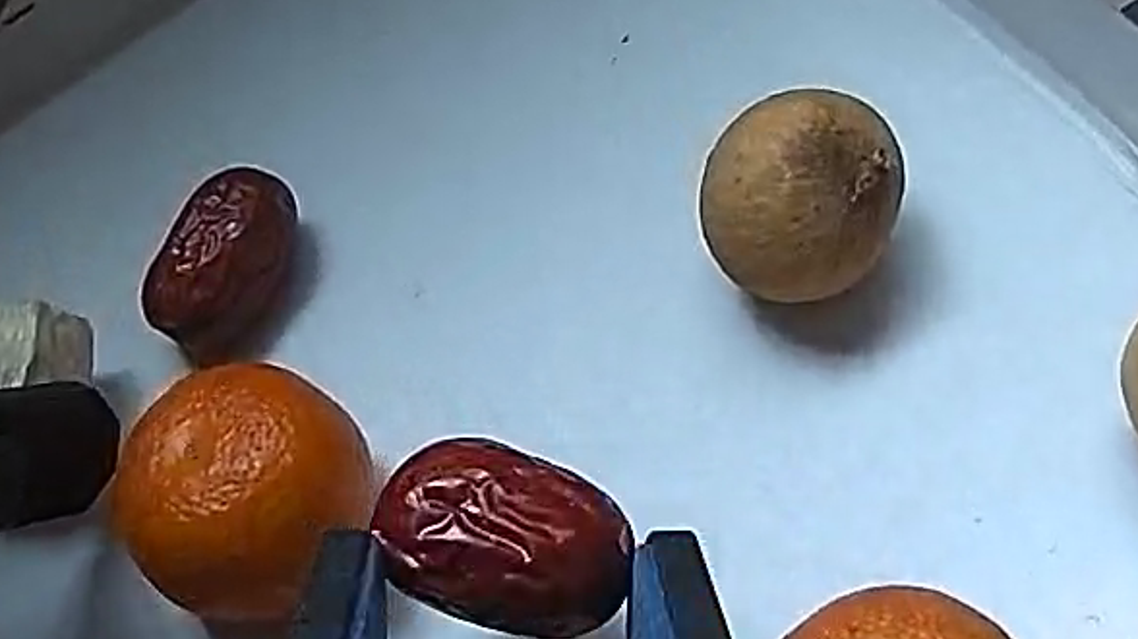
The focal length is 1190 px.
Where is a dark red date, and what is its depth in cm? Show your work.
Position in the image: (490, 531)
Edges: (472, 623), (538, 459)
Span in pixels = √((538 - 472)² + (623 - 459)²) = 177 px
True span ≈ 1.9 cm
Distance from the camera = focal length × true span / span in pixels = 1190 × 1.9 / 177 = 12.8 cm
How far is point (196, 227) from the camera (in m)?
0.172
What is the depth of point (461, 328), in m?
0.170
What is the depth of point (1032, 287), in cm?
15.0
